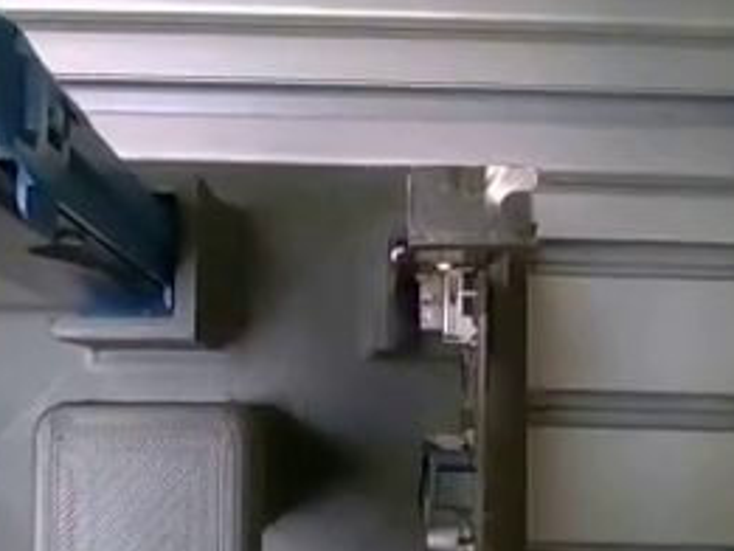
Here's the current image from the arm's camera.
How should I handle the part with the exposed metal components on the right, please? Gently, by its solid outer edges
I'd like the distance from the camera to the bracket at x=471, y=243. The camera is 16.4 cm from the bracket at x=471, y=243.
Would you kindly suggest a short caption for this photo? Blue part resting in a grey fixture
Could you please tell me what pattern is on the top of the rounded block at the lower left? Fine diagonal lines
